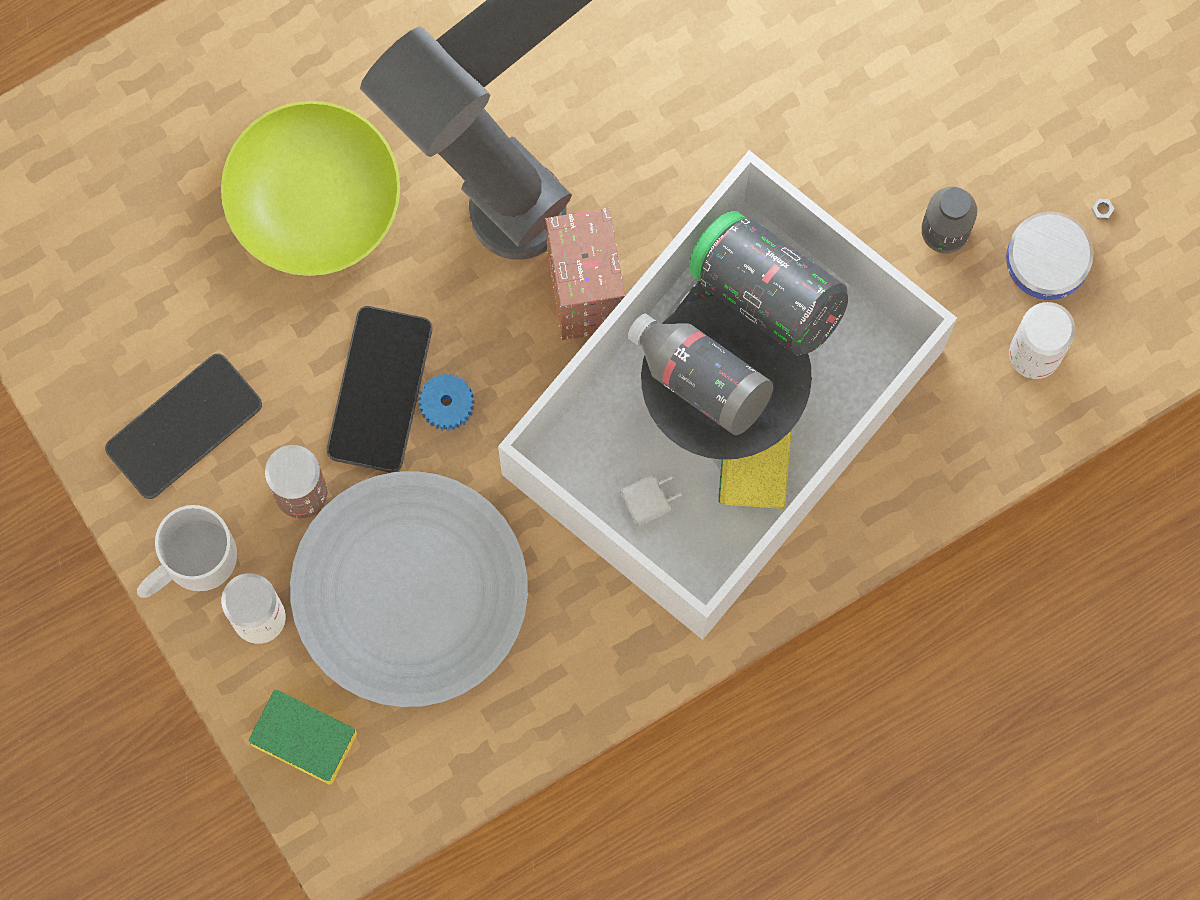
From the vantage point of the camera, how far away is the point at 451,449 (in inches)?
173.17

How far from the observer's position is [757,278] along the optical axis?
13.923ft

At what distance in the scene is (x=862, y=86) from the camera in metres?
4.46

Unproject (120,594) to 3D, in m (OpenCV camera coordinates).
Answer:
(-0.562, 0.169, 5.154)

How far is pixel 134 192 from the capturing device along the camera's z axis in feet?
14.57

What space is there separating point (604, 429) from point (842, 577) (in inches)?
11.02

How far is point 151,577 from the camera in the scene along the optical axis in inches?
169.34

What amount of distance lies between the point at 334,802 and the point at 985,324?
0.81 meters

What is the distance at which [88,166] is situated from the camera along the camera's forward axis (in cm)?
444.6

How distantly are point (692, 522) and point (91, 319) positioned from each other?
0.64 metres

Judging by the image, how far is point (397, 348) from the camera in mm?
4407

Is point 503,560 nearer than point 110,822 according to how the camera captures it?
Yes

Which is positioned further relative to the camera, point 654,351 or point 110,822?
point 110,822

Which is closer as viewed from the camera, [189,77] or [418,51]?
[418,51]

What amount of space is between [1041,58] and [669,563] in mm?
642

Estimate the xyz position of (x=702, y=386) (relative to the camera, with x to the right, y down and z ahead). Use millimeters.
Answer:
(99, -61, 4249)

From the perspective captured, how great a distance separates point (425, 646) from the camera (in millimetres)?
4362
